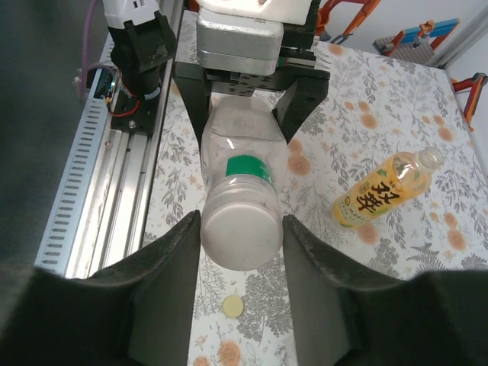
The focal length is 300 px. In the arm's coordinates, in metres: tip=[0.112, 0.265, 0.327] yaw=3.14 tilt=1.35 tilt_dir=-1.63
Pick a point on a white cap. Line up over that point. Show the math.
White cap: pixel (242, 232)
Where the gripper would land: (241, 220)
Error right in the image ~ -0.002 m
Error up in the image ~ -0.009 m
Image right, in the arm's axes = (cos(yaw), sin(yaw)) = (cos(3.14), sin(3.14)) = (-1.000, 0.002)
Image up, in the arm's axes = (-sin(yaw), cos(yaw)) = (-0.002, -1.000)
Move = error right * image right + error up * image up = -0.002 * (-1.000, 0.002) + (-0.009) * (-0.002, -1.000) = (0.002, 0.009) m
New position = tip + move = (0.112, 0.265) + (0.002, 0.009) = (0.114, 0.274) m
Length of the move = sqrt(0.002**2 + 0.009**2) = 0.009 m
Already lined up (within 0.02 m)? 0.009 < 0.02, so yes
